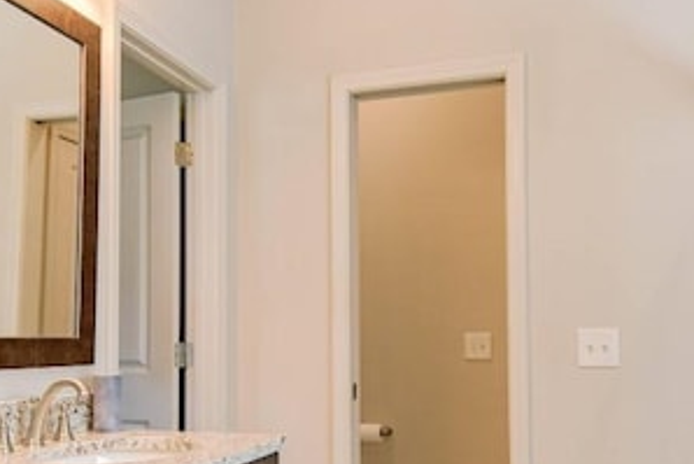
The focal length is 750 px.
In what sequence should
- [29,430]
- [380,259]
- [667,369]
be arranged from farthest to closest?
[380,259], [667,369], [29,430]

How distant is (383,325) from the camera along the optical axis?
356 cm

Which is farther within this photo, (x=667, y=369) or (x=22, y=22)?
(x=667, y=369)

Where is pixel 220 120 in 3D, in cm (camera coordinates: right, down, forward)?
(-45, -39, 270)

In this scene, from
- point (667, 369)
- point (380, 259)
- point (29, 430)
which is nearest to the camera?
point (29, 430)

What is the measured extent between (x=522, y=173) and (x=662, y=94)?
18.9 inches

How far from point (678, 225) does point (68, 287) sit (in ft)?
5.85

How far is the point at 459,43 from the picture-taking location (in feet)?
8.58

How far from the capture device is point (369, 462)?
354 cm

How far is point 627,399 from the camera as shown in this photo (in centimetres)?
230

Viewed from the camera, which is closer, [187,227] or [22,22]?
[22,22]

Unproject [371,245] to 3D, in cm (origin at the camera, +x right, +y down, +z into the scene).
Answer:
(11, 8, 362)

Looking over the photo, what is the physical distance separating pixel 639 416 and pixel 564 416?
219mm

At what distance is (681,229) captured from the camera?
233 centimetres

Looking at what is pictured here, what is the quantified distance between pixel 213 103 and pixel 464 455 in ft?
6.29

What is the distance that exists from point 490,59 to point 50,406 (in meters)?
1.76

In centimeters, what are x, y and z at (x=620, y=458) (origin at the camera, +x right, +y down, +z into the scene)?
(84, 70, 229)

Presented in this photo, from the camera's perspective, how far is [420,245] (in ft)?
11.6

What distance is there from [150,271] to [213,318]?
0.27 metres

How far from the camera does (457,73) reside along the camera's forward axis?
258 centimetres

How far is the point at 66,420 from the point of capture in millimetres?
1676

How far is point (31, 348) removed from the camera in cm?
168

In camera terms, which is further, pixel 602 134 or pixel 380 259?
pixel 380 259
